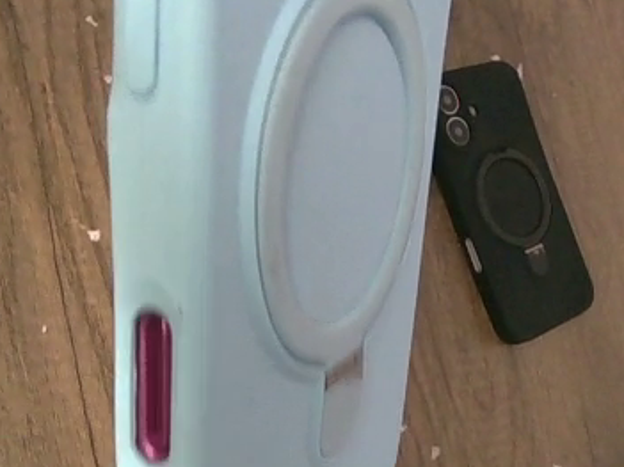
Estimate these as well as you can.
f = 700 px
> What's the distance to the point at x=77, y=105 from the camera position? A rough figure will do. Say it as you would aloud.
Twenty-nine centimetres.
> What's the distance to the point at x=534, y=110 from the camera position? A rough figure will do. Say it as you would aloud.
Forty-three centimetres.
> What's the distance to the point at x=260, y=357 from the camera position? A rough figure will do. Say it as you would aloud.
Eight centimetres.
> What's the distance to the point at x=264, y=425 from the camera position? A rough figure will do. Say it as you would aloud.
Eight centimetres.
